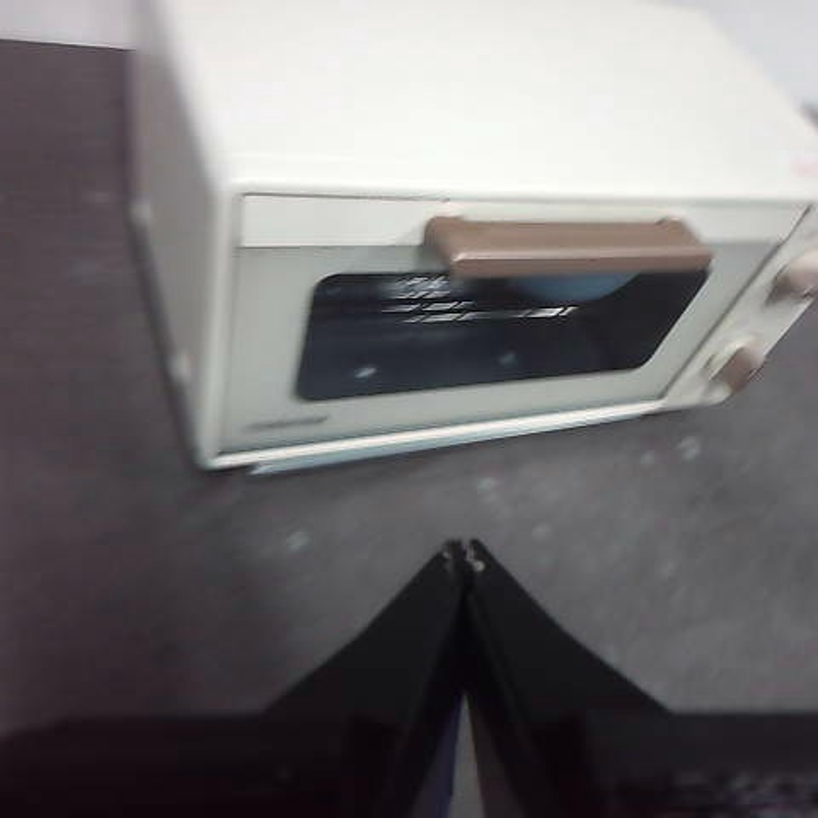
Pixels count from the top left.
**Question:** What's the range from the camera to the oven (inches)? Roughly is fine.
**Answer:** 13

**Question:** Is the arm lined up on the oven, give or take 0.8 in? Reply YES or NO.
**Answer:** NO

